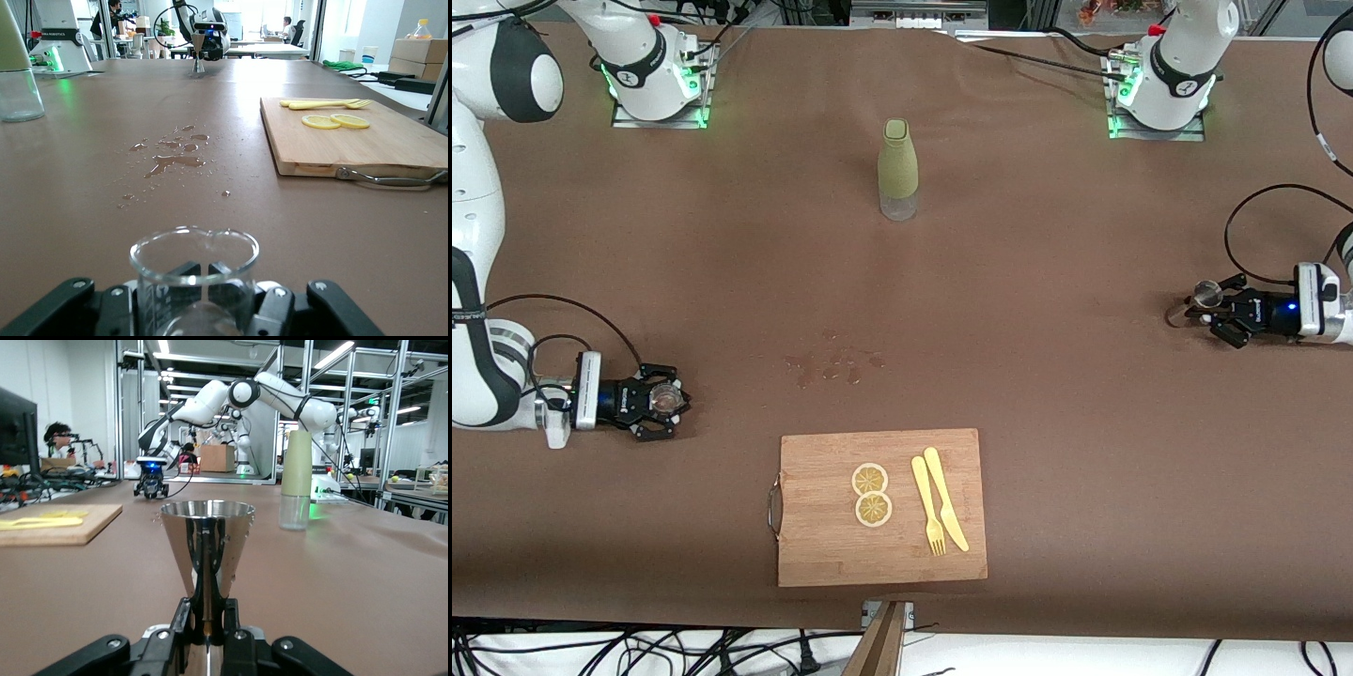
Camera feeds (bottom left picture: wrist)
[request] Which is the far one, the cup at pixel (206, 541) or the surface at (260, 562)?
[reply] The surface at (260, 562).
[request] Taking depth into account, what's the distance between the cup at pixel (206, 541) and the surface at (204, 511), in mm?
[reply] 41 mm.
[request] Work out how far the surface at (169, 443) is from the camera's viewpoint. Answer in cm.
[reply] 113.2 cm.
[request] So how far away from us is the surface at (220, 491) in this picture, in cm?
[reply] 141.5 cm.
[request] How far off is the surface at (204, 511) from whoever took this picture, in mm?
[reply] 152 mm.
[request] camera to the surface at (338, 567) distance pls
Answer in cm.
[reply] 42.7 cm.
